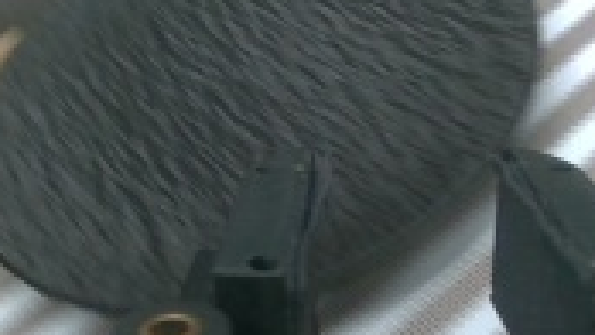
* **depth reading for pixel (316, 49) (millimeters):** 280
* **Distance (pixel (292, 49), the round black textured plate @ (258, 80)) (millimeters):** 19
* **Distance (pixel (329, 52), pixel (141, 107)) (millimeters):** 73
* **range to the round black textured plate @ (258, 80) (millimeters):** 276
* **farther-by pixel (203, 138) vs pixel (182, 333) (millimeters):** 189
* **pixel (292, 49) z-depth (millimeters):** 283
* **distance between pixel (63, 138) and pixel (182, 333) (millimeters):** 213
